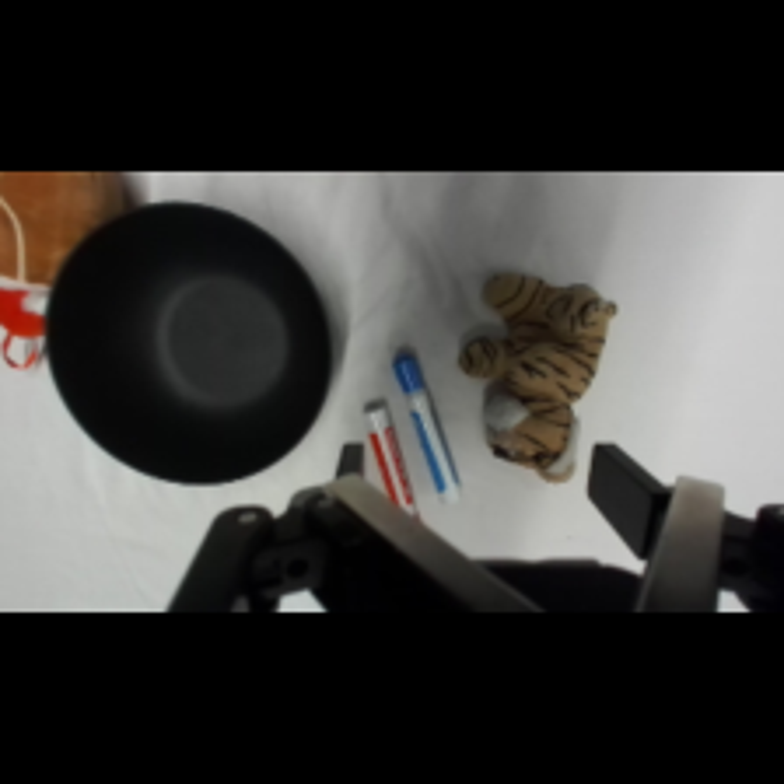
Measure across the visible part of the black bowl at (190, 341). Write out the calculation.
True span ≈ 17.3 cm
Opposite edges: (86, 242), (292, 447)
Apparent span = √((292 − 86)² + (447 − 242)²) = 291 px
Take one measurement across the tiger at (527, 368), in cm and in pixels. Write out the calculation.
True span ≈ 12.5 cm
Opposite edges: (503, 458), (550, 286)
Apparent span = √((550 − 503)² + (458 − 286)²) = 178 px
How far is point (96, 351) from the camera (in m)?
0.283
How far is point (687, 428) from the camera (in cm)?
33.4
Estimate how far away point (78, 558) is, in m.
0.359
